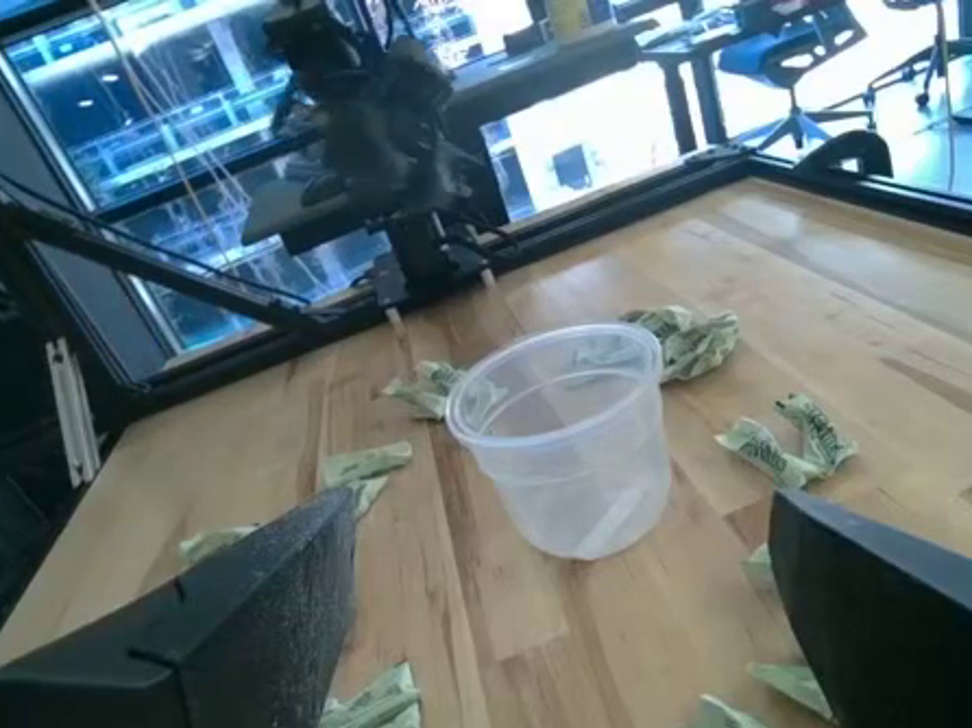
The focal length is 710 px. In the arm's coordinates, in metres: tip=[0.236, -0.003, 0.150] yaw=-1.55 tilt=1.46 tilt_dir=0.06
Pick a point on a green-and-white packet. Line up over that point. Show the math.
Green-and-white packet: pixel (748, 439)
Going straight down, the gripper lands: below the picture
Gap right in the picture ≈ 0.065 m
Gap up in the picture ≈ 0.234 m
Picture right, in the arm's axes = (cos(yaw), sin(yaw)) = (cos(-1.55), sin(-1.55)) = (0.021, -1.000)
Picture up, in the arm's axes = (-sin(yaw), cos(yaw)) = (1.000, 0.021)
Move = gap right × picture right + gap up × picture up = 0.065 × (0.021, -1.000) + 0.234 × (1.000, 0.021) = (0.235, -0.060) m
New position = tip + move = (0.236, -0.003) + (0.235, -0.060) = (0.471, -0.063) m
Distance to move = √(0.235² + (-0.060)²) = 0.243 m
Lined up already (within 0.02 m)? 0.243 ≥ 0.02, so no
